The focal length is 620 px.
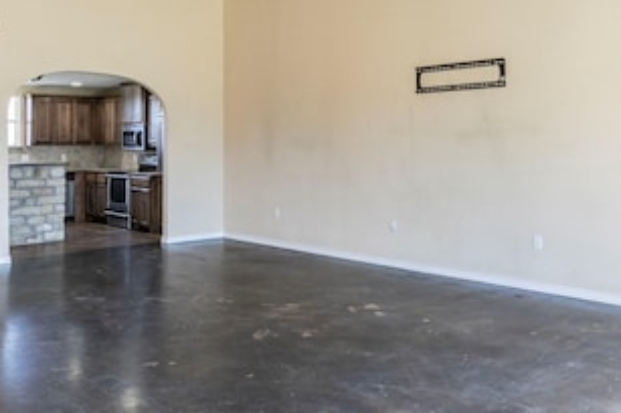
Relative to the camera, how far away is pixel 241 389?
147 inches

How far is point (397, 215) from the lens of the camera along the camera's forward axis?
7.31 meters

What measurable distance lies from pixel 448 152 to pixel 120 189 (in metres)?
6.35

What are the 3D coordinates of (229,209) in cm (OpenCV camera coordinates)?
(-124, 3, 960)

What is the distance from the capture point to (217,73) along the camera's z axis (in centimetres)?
941

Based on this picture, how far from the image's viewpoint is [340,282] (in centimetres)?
661

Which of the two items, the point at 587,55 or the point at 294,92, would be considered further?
the point at 294,92

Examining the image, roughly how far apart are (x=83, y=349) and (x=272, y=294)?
2.03 m

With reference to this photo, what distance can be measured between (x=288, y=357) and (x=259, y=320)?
920mm

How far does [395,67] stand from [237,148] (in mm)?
3149

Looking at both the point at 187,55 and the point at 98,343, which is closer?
the point at 98,343

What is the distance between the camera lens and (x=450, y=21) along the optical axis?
6573 millimetres

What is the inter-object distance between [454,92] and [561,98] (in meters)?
1.19

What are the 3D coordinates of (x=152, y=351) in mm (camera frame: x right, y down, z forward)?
(-1089, 990, 4398)

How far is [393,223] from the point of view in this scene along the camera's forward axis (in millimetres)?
7364

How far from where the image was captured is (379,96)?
24.2ft

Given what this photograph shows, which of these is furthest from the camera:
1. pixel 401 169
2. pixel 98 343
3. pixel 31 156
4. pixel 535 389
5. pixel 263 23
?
pixel 31 156

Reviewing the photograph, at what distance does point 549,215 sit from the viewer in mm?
5938

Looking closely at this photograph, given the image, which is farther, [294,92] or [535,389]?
[294,92]

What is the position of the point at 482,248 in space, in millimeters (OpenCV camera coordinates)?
(1794, 419, 6497)

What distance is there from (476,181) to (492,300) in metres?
1.34

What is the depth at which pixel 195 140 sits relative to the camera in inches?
363

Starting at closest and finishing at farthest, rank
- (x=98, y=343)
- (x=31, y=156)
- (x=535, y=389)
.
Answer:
(x=535, y=389), (x=98, y=343), (x=31, y=156)
